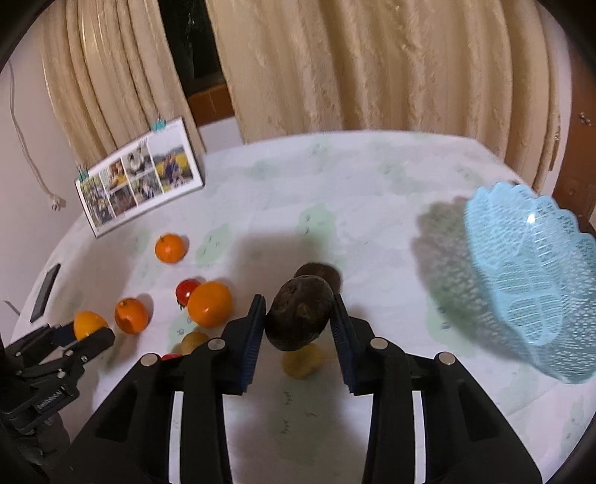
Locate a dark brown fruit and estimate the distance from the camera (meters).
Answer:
(299, 314), 0.102 meters

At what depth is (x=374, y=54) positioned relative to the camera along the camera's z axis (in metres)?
0.46

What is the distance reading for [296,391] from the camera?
0.13 m

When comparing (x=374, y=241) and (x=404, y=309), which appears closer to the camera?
(x=404, y=309)

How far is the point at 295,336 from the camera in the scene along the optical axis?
0.10 meters

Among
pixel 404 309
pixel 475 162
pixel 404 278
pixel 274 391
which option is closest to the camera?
pixel 274 391

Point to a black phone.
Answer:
(45, 292)

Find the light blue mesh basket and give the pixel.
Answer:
(536, 275)

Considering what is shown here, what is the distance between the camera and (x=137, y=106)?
47.3 centimetres

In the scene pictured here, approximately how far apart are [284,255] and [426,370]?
17.9cm

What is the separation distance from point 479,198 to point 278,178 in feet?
0.92

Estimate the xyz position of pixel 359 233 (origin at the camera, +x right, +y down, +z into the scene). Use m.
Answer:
(0.066, -0.011, 0.231)

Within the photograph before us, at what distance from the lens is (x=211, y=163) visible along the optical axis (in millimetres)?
439

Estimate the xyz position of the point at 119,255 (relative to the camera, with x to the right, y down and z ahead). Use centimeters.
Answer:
(-29.1, 1.9, 29.6)

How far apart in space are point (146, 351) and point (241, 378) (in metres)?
0.18

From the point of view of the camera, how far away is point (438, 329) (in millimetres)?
141

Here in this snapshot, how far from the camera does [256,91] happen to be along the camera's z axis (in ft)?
1.80

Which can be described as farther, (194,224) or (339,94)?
(339,94)

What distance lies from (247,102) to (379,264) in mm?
587

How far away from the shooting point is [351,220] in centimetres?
24.8
